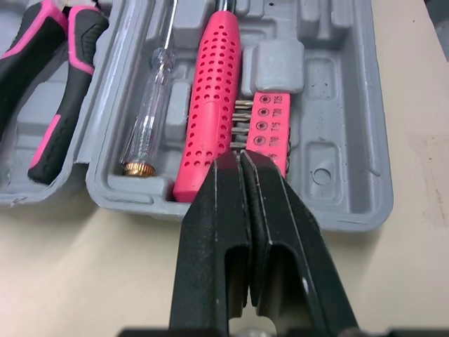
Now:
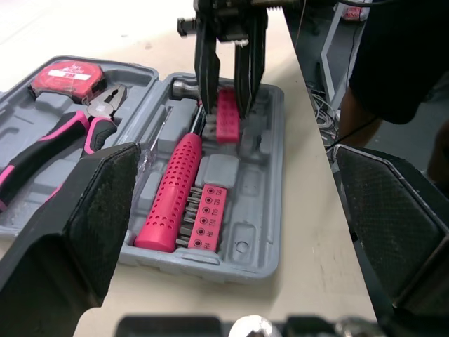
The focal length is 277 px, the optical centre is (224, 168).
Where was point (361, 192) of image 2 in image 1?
on the gripper
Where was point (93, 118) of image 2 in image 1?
[70, 9]
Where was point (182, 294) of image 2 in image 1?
hidden
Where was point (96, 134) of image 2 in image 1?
[81, 35]
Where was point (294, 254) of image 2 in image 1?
hidden
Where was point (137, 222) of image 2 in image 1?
[169, 159]
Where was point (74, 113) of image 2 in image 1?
[40, 5]
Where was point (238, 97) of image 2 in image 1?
out of view
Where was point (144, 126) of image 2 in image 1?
[147, 11]
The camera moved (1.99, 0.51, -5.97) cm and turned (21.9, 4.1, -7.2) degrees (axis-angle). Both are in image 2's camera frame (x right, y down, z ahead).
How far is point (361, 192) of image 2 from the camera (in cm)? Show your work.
In image 1: it moves with the camera, so can't triangulate
Depth ≈ 8.2 cm
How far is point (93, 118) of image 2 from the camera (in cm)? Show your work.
In image 1: (70, 9)
Lens distortion: small
Without the rotation = (70, 9) rotated by (-21.9, -4.1, 7.2) degrees = (80, 109)
Parallax in x = 80 − 93 = -13 px
Pixels from centre = 80 − 224 = -144 px
Depth = (focal length × move right − pixels from centre × move ahead) / parallax = (277 × 1.99 − (-144) × (-5.97)) / (-13) = (551.23 − 859.68) / (-13) = -308.45 / (-13) = 23.7 cm
